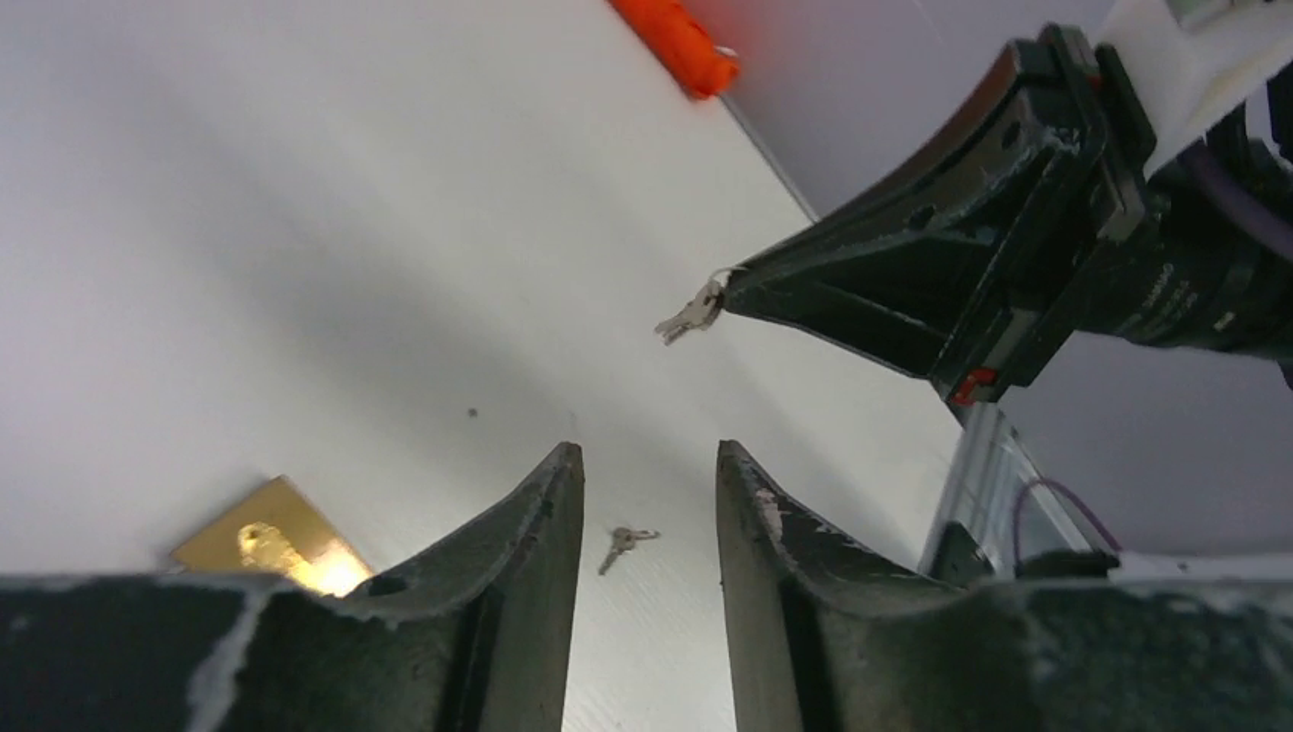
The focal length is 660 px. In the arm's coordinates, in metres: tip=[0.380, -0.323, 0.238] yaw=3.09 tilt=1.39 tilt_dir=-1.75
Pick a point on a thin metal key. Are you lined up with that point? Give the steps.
Thin metal key: pixel (625, 537)
Spot straight below the gripper: (390, 585)
Offset right in the picture ≈ 0.135 m
Offset up in the picture ≈ 0.040 m
Picture right, in the arm's axes = (cos(yaw), sin(yaw)) = (cos(3.09), sin(3.09)) = (-0.999, 0.052)
Picture up, in the arm's axes = (-sin(yaw), cos(yaw)) = (-0.052, -0.999)
Move = offset right × picture right + offset up × picture up = 0.135 × (-0.999, 0.052) + 0.040 × (-0.052, -0.999) = (-0.137, -0.033) m
Target = tip + move = (0.380, -0.323) + (-0.137, -0.033) = (0.243, -0.356) m
Distance to move = √((-0.137)² + (-0.033)²) = 0.141 m
Lined up (within 0.02 m)? 0.141 ≥ 0.02, so no
